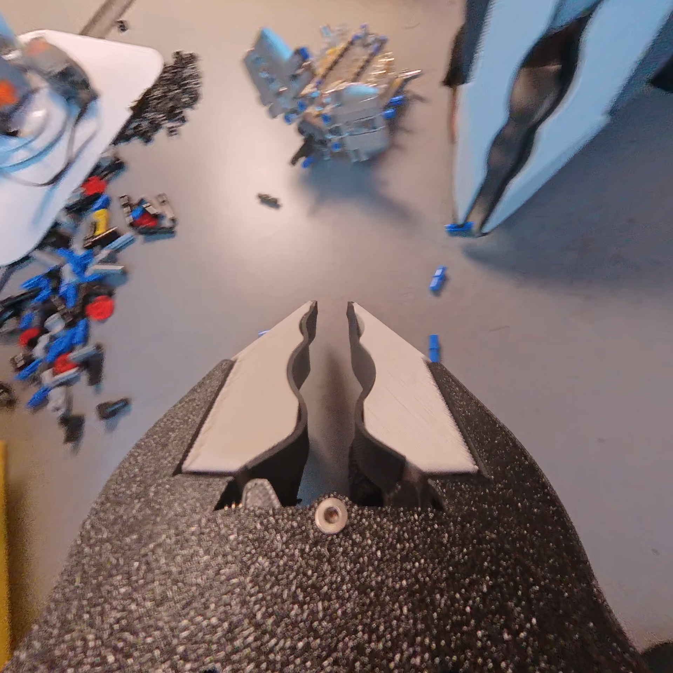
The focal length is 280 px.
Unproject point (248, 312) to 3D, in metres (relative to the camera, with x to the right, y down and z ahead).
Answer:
(-0.055, -0.015, 0.176)

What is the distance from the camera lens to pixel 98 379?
0.17 metres

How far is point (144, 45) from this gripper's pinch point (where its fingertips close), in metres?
0.32

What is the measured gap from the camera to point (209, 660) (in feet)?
0.12

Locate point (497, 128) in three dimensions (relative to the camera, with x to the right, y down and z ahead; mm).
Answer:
(78, -102, 138)

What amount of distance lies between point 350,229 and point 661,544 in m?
0.22

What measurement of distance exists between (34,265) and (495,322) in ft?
1.00

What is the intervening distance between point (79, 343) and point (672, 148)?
1.321ft

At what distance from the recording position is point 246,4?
10.35 inches

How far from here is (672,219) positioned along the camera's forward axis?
173 millimetres

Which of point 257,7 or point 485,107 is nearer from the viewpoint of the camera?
point 485,107

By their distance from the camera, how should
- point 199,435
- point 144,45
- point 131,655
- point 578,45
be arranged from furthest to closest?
point 144,45 → point 578,45 → point 199,435 → point 131,655

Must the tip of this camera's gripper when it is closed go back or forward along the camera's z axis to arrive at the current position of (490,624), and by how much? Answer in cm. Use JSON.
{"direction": "back", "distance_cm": 11.2}

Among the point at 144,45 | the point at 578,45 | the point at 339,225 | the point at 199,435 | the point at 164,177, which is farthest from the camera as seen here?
the point at 144,45

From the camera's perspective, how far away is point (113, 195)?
209mm

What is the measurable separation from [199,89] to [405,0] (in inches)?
7.77

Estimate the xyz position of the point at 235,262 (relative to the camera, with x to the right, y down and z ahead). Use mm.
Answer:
(-67, -49, 187)

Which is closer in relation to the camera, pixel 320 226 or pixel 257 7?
pixel 320 226

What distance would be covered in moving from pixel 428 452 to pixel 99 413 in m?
0.18

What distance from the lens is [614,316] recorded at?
0.16 meters

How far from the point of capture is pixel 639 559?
127 millimetres

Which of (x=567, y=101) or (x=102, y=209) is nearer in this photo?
(x=567, y=101)

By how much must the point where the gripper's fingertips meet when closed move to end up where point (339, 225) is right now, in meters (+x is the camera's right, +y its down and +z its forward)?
(0.002, -0.060, 0.037)

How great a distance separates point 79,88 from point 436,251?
0.31 metres

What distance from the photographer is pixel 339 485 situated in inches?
5.69

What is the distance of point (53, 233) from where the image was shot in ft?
0.65

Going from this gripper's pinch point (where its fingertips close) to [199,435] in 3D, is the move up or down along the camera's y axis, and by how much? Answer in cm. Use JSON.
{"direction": "down", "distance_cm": 3.9}
